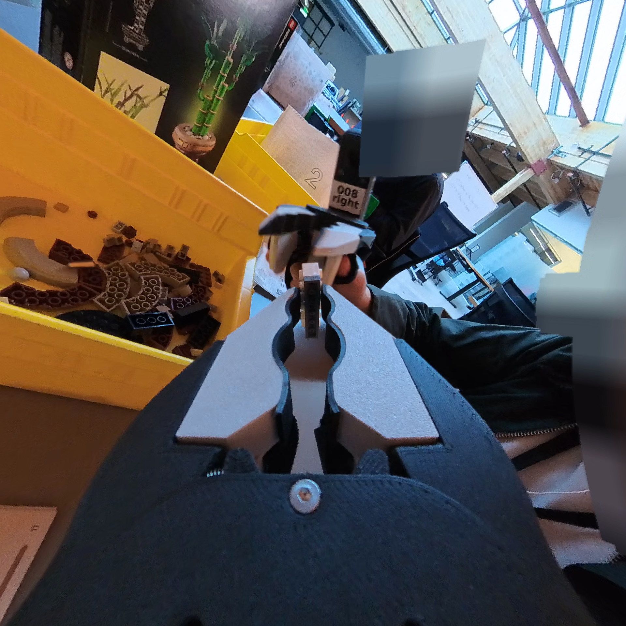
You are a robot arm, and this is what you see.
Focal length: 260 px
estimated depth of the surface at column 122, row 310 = 8 inches.
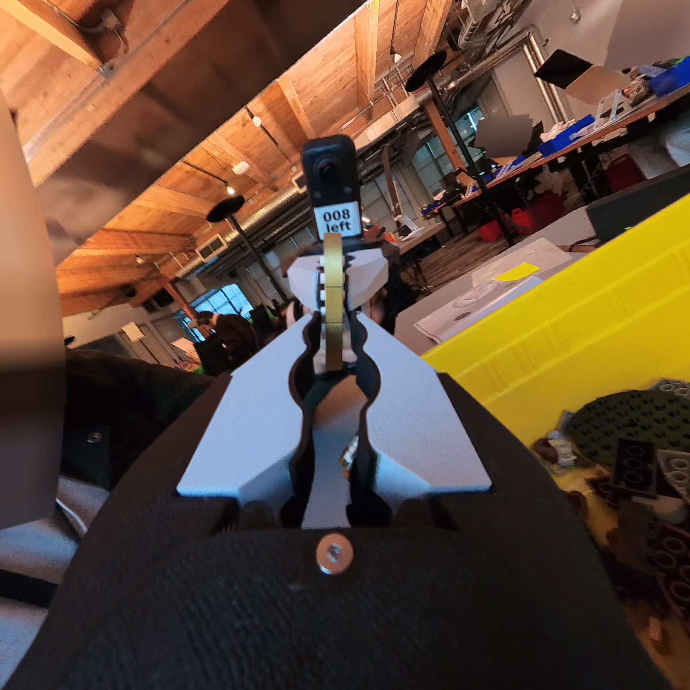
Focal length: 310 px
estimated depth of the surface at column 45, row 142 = 102 inches.
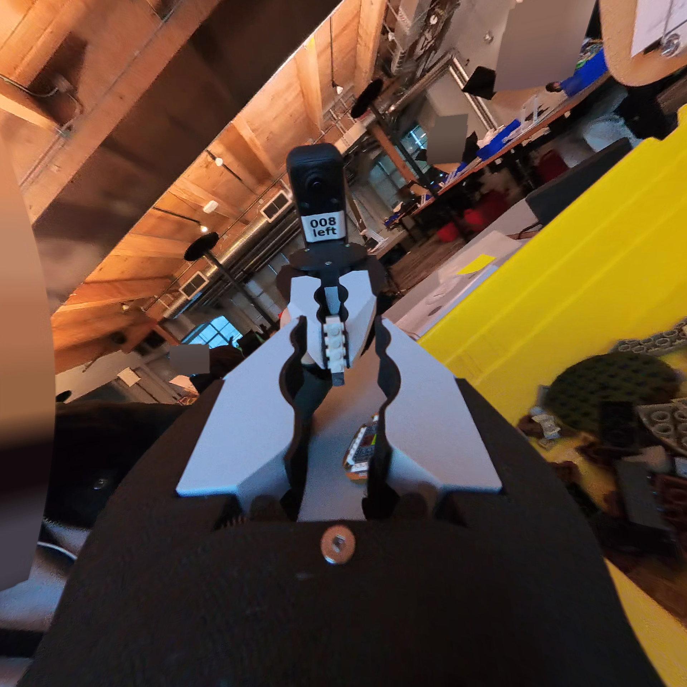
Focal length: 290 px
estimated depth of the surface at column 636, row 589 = 3 inches.
